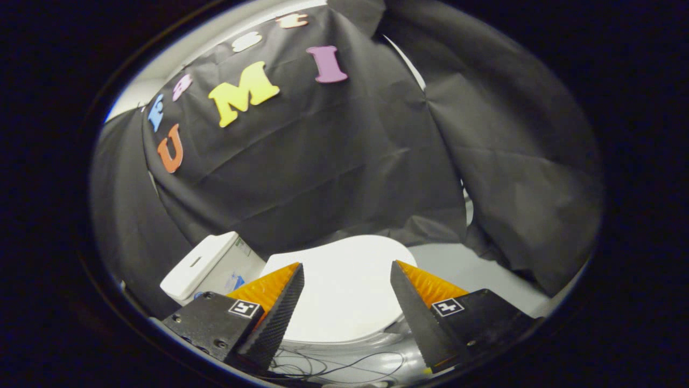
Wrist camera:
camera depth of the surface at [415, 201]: 100.0 centimetres
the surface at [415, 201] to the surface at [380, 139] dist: 46.8 centimetres
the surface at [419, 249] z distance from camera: 97.7 centimetres
